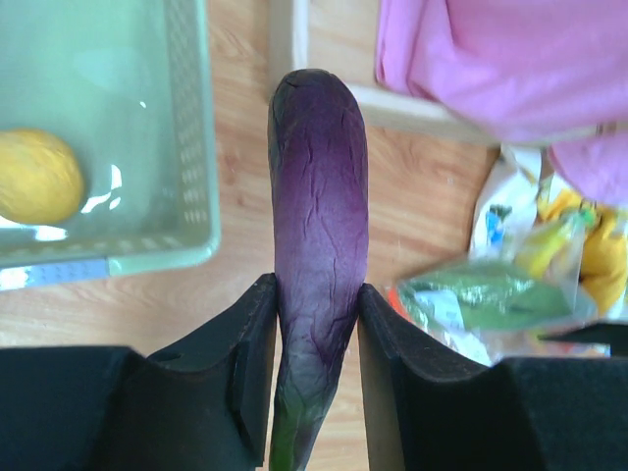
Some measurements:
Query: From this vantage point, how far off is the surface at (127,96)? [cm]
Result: about 28.6 cm
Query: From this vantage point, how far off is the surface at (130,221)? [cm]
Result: about 28.9 cm
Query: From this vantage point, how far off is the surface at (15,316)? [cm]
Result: about 26.0 cm
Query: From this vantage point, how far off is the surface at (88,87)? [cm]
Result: about 27.4 cm
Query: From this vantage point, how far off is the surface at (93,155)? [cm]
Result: about 27.7 cm
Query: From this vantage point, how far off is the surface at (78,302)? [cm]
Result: about 27.8 cm
